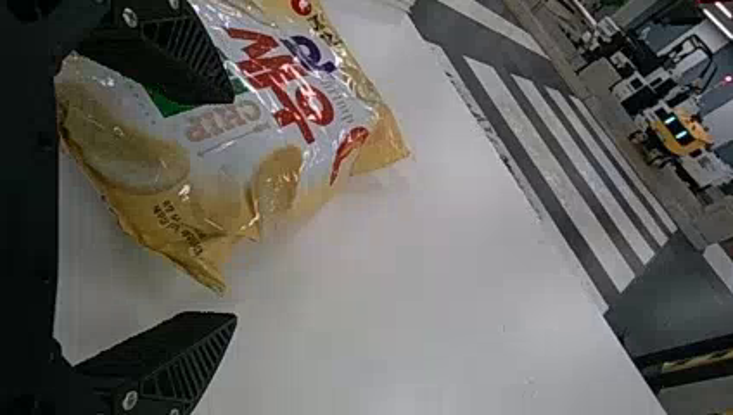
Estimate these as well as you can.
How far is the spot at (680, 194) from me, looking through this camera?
5.83 metres
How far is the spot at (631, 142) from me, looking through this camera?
5.82 metres
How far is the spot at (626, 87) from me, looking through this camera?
7.36 metres
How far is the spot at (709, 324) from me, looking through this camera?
3.45 metres
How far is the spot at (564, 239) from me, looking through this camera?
2.47 metres
